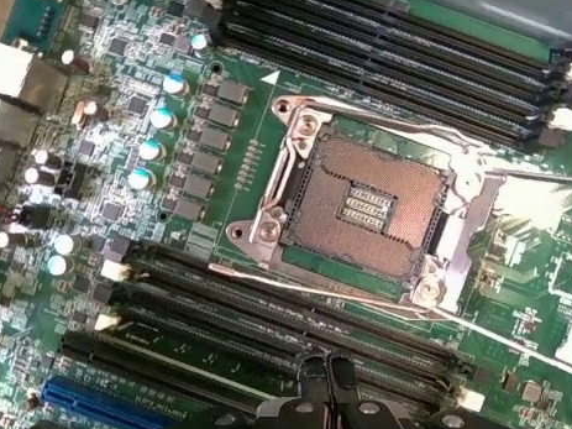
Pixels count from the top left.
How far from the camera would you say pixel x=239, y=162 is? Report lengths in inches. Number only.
8.1

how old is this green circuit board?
can't tell from the photo

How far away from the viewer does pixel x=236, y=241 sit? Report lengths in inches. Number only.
8.0

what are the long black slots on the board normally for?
They normally hold memory (RAM) modules.

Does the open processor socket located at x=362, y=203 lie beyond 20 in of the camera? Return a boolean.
False

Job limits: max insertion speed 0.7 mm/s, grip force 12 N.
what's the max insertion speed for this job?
The max insertion speed is 0.7 mm/s.

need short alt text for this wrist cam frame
Gripper above a computer motherboard

